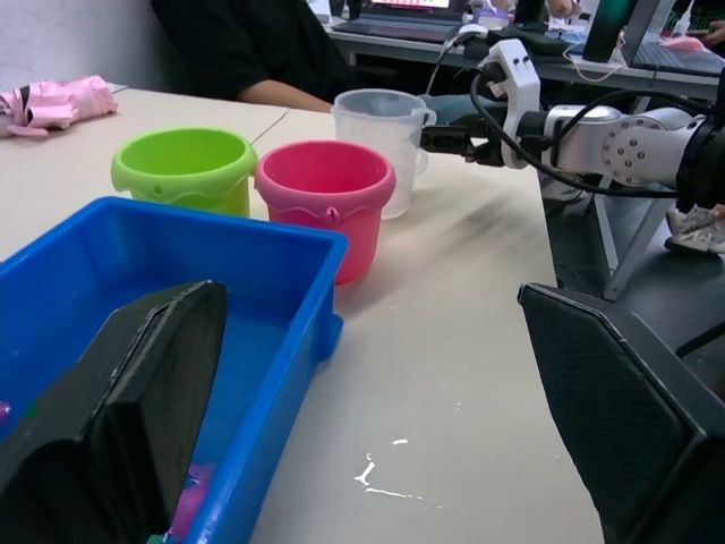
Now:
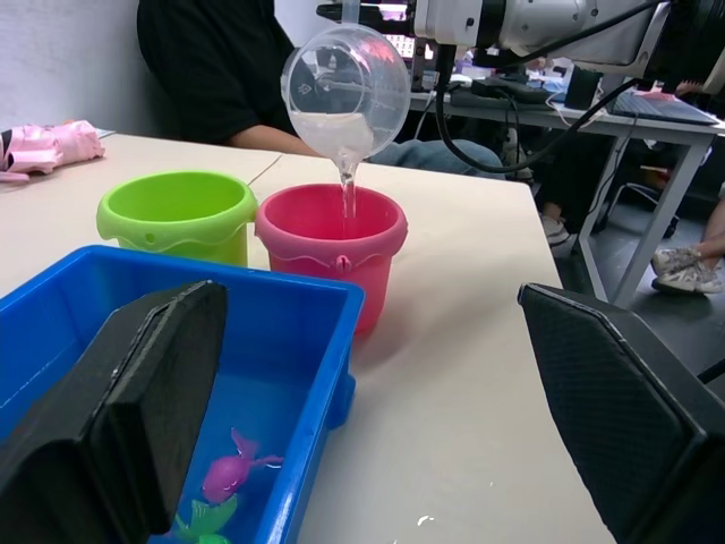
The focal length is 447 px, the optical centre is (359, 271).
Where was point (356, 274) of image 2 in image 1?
[345, 224]
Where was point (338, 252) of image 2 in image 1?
[328, 204]
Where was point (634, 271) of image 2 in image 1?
[645, 231]
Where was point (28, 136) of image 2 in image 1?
[45, 92]
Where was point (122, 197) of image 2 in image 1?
[133, 153]
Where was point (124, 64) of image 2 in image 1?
[133, 16]
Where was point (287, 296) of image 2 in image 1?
[281, 244]
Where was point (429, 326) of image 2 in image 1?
[418, 275]
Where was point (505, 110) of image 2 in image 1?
hidden
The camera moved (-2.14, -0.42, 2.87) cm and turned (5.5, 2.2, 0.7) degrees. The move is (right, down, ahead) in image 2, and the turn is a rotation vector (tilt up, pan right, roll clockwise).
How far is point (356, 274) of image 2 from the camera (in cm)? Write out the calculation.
Match in image 1: (345, 224)
Lens distortion: small
Without the rotation = (345, 224) rotated by (-5.5, -2.2, -0.7) degrees = (328, 267)
Parallax in x = 328 − 356 = -28 px
Pixels from centre = 328 − 359 = -31 px
Depth = (focal length × move right − pixels from centre × move ahead) ÷ parallax = (447 × (-2.14) − (-31) × 2.87) ÷ (-28) = (-956.58 − (-88.97)) ÷ (-28) = -867.61 ÷ (-28) = 31.0 cm
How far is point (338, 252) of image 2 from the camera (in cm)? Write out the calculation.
Match in image 1: (328, 204)
Lens distortion: small
Without the rotation = (328, 204) rotated by (-5.5, -2.2, -0.7) degrees = (311, 248)
Parallax in x = 311 − 338 = -27 px
Pixels from centre = 311 − 359 = -48 px
Depth = (focal length × move right − pixels from centre × move ahead) ÷ parallax = (447 × (-2.14) − (-48) × 2.87) ÷ (-27) = (-956.58 − (-137.76)) ÷ (-27) = -818.82 ÷ (-27) = 30.3 cm
